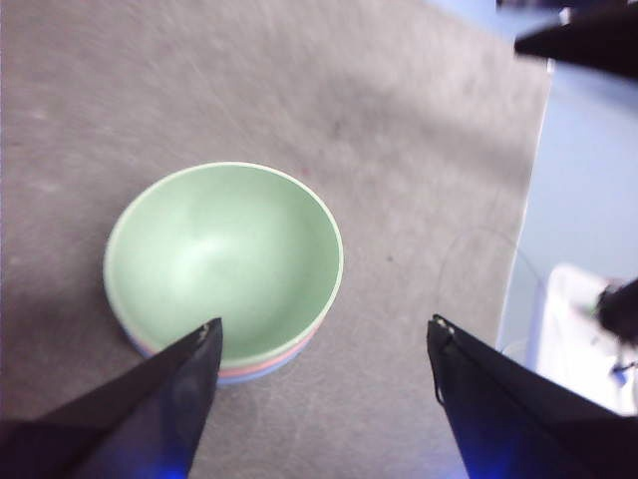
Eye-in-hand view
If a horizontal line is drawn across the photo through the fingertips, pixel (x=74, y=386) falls below it.
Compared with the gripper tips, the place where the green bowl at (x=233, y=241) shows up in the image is higher.
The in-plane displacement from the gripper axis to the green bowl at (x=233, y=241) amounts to 81 mm to the left and 67 mm down.
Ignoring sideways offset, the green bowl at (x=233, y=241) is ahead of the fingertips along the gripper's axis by 253 mm.
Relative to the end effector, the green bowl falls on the left.
